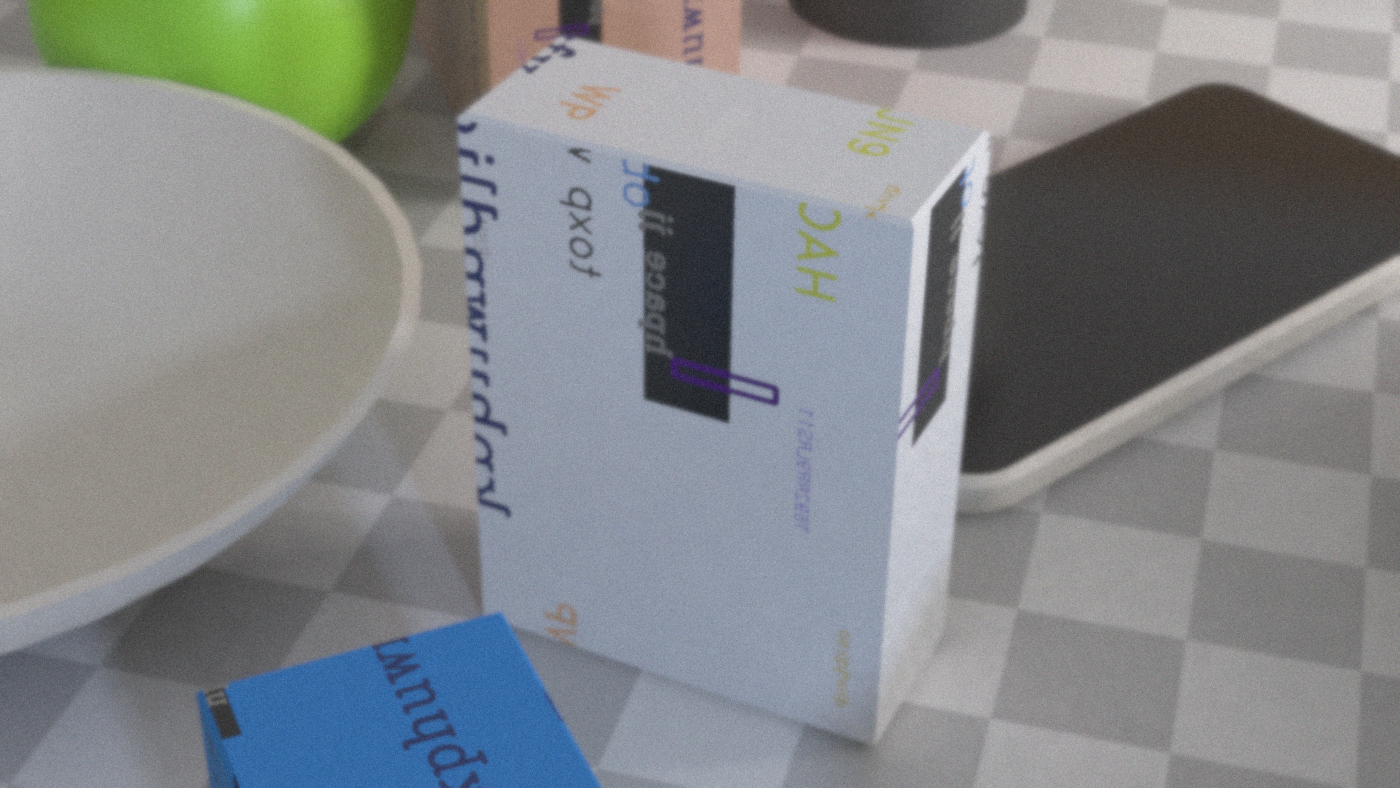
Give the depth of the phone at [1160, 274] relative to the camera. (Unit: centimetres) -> About 43 centimeters.
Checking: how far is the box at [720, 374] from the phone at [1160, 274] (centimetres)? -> About 15 centimeters.
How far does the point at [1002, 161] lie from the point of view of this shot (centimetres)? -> About 49 centimeters.
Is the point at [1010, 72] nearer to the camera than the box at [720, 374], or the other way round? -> The box at [720, 374].
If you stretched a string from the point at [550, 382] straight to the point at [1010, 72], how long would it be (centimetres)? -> About 23 centimeters.
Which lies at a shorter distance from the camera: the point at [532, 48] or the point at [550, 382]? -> The point at [550, 382].
